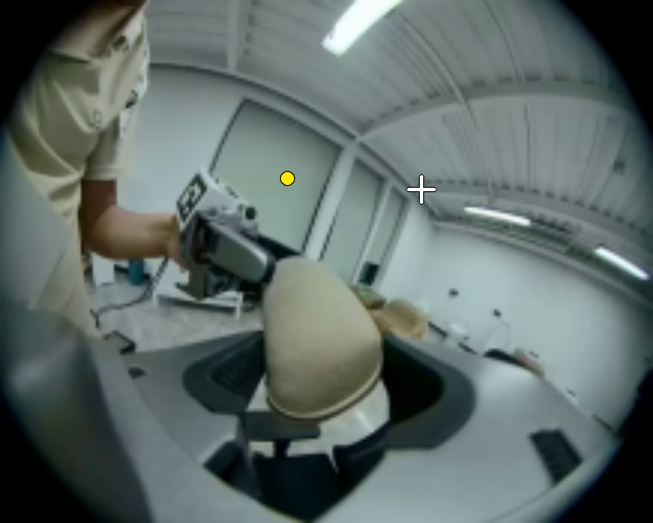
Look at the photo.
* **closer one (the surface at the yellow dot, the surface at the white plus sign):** The surface at the yellow dot
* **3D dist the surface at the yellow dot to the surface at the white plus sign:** 265cm
